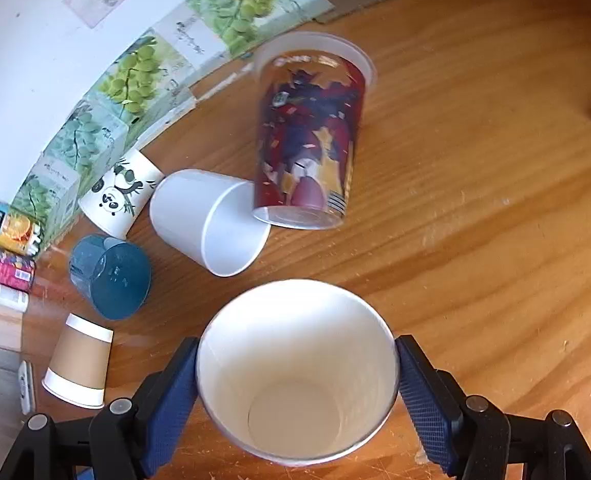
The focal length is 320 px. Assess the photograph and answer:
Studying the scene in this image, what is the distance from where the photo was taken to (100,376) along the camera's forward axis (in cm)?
24.2

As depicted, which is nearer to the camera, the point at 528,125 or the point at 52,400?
the point at 528,125

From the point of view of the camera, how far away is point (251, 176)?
0.26 metres

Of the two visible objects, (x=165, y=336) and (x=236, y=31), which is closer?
(x=165, y=336)

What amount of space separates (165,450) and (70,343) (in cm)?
24.5

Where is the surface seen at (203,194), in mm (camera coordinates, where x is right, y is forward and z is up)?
(-60, 198, 30)

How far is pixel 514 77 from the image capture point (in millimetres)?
182

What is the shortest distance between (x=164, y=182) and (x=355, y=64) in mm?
164

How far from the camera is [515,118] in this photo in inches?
6.80

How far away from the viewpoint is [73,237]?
420mm

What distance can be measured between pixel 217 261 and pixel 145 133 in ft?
0.96

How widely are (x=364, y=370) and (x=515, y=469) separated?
0.381 feet

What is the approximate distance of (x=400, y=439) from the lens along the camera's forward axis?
5.54 inches

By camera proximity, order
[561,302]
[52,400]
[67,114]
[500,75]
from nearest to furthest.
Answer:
[561,302], [500,75], [52,400], [67,114]

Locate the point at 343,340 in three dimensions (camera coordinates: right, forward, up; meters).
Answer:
(0.018, 0.116, -0.038)

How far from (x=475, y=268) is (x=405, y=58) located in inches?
7.63

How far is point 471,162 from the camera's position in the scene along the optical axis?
0.588 ft

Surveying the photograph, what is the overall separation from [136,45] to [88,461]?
0.47 m

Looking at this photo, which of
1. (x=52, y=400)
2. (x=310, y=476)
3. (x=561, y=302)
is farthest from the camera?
(x=52, y=400)

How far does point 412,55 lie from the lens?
0.769 feet

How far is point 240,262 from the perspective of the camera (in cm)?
21.9

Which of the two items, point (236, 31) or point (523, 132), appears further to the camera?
point (236, 31)

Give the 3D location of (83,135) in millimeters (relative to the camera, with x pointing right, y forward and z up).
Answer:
(-358, 430, 183)
